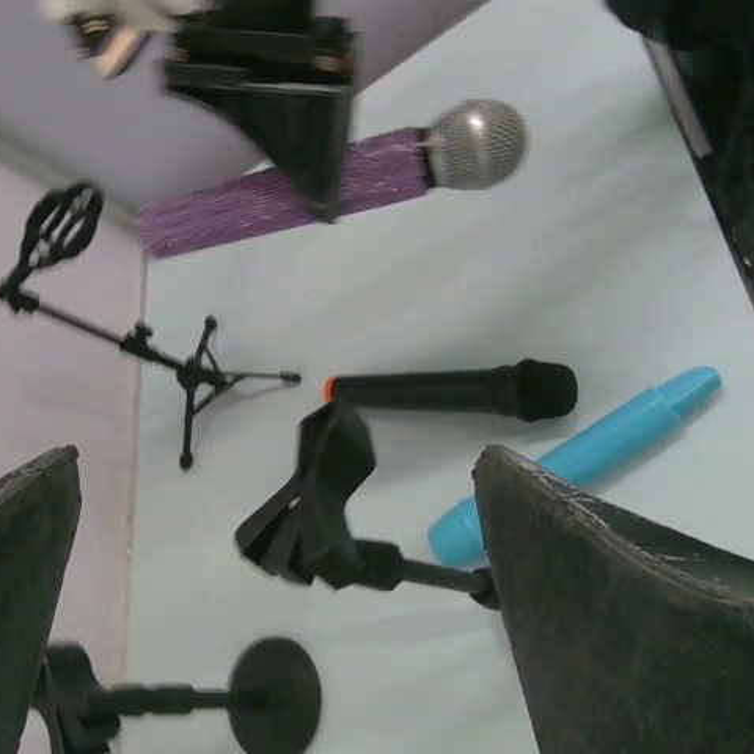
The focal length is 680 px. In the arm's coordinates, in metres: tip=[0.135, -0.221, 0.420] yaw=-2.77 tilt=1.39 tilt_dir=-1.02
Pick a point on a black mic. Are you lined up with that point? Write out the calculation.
Black mic: at (530, 391)
Going straight down, the gripper lands at: (719, 616)
Error right in the image ≈ -0.080 m
Error up in the image ≈ 0.166 m
Image right, in the arm's axes = (cos(yaw), sin(yaw)) = (cos(-2.77), sin(-2.77)) = (-0.932, -0.363)
Image up, in the arm's axes = (-sin(yaw), cos(yaw)) = (0.363, -0.932)
Move = error right × image right + error up × image up = -0.080 × (-0.932, -0.363) + 0.166 × (0.363, -0.932) = (0.135, -0.126) m
Goal = tip + move = (0.135, -0.221) + (0.135, -0.126) = (0.270, -0.347) m
Length of the move = √(0.135² + (-0.126)²) = 0.185 m
Lined up (within 0.02 m)? 0.185 ≥ 0.02, so no
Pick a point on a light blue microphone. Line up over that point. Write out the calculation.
Light blue microphone: at (658, 409)
Going straight down, the gripper lands at: (719, 616)
Error right in the image ≈ 0.002 m
Error up in the image ≈ 0.134 m
Image right, in the arm's axes = (cos(yaw), sin(yaw)) = (cos(-2.77), sin(-2.77)) = (-0.932, -0.363)
Image up, in the arm's axes = (-sin(yaw), cos(yaw)) = (0.363, -0.932)
Move = error right × image right + error up × image up = 0.002 × (-0.932, -0.363) + 0.134 × (0.363, -0.932) = (0.047, -0.126) m
Goal = tip + move = (0.135, -0.221) + (0.047, -0.126) = (0.182, -0.347) m
Length of the move = √(0.047² + (-0.126)²) = 0.134 m
Lined up before the move (within 0.02 m)? 0.134 ≥ 0.02, so no
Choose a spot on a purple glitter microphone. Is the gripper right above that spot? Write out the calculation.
Purple glitter microphone: at (461, 153)
Going straight down, the gripper lands at: (719, 616)
Error right in the image ≈ -0.019 m
Error up in the image ≈ 0.225 m
Image right, in the arm's axes = (cos(yaw), sin(yaw)) = (cos(-2.77), sin(-2.77)) = (-0.932, -0.363)
Image up, in the arm's axes = (-sin(yaw), cos(yaw)) = (0.363, -0.932)
Move = error right × image right + error up × image up = -0.019 × (-0.932, -0.363) + 0.225 × (0.363, -0.932) = (0.099, -0.203) m
Goal = tip + move = (0.135, -0.221) + (0.099, -0.203) = (0.234, -0.424) m
Length of the move = √(0.099² + (-0.203)²) = 0.226 m
Lined up (within 0.02 m)? 0.226 ≥ 0.02, so no
